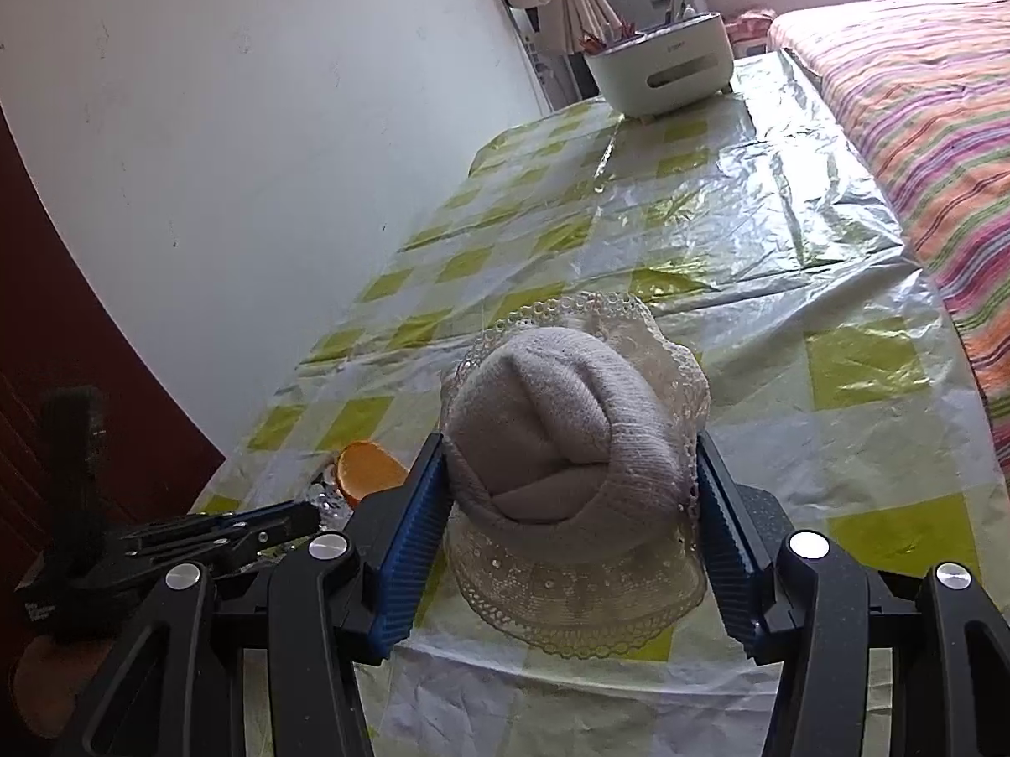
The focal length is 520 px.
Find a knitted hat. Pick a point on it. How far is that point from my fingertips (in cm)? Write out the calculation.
Where the fingertips would meet: at (569, 463), depth ≈ 12.9 cm
Knitted hat: at (562, 433), depth ≈ 9.1 cm
Forward = object depth − fingertip depth = 9.1 − 12.9 = -3.8 cm
Right of the fingertips ≈ -0.2 cm
Down from the fingertips ≈ -1.6 cm
Total distance = √(forward² + right² + down²) = √((-3.8)² + (-0.2)² + (-1.6)²) = 4.1 cm
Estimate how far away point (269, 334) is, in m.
0.664
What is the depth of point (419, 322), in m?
0.454
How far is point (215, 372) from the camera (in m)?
0.572
